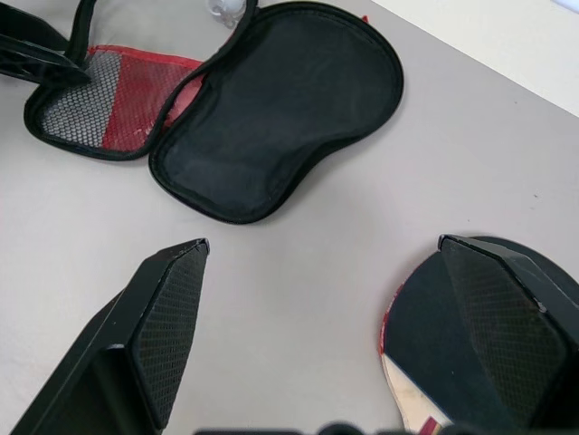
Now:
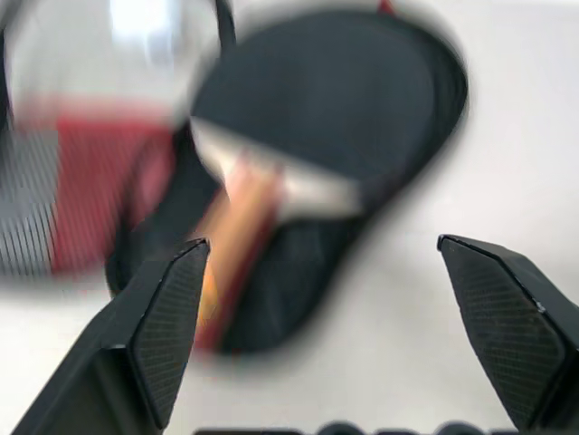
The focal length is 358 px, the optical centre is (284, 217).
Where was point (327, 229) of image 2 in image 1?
[287, 158]
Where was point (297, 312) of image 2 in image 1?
[249, 197]
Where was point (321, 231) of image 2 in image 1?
[283, 157]
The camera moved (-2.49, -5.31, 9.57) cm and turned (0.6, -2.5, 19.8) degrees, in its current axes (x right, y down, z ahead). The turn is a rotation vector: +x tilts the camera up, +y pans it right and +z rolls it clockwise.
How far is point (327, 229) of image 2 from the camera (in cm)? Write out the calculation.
In image 1: (287, 158)
Lens distortion: small
With the camera's turn undone = (287, 158) rotated by (-0.6, 2.5, -19.8) degrees = (283, 162)
Disparity in y = 162 - 229 = -67 px
Pixels from centre = 162 - 217 = -55 px
Depth = (focal length × move down - pixels from centre × move ahead) / disparity = (358 × (-5.31) - (-55) × 9.57) / (-67) = (-1900.98 - (-526.35)) / (-67) = -1374.63 / (-67) = 20.5 cm
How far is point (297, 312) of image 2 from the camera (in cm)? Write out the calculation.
In image 1: (249, 197)
Lens distortion: small
With the camera's turn undone = (249, 197) rotated by (-0.6, 2.5, -19.8) degrees = (260, 211)
Disparity in y = 211 - 312 = -101 px
Pixels from centre = 211 - 217 = -6 px
Depth = (focal length × move down - pixels from centre × move ahead) / disparity = (358 × (-5.31) - (-6) × 9.57) / (-101) = (-1900.98 - (-57.42)) / (-101) = -1843.56 / (-101) = 18.3 cm
